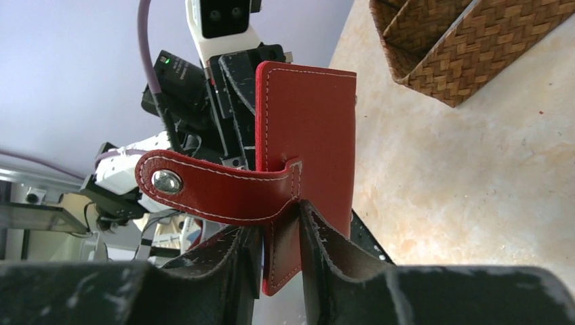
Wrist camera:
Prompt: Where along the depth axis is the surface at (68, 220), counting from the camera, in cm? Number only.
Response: 73.2

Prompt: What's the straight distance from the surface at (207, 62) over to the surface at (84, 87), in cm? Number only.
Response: 58.9

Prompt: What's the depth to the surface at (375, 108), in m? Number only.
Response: 0.467

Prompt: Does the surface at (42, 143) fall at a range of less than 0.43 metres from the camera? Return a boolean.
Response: false

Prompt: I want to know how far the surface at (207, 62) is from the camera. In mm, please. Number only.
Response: 239

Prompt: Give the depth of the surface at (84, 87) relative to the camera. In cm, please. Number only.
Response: 66.3

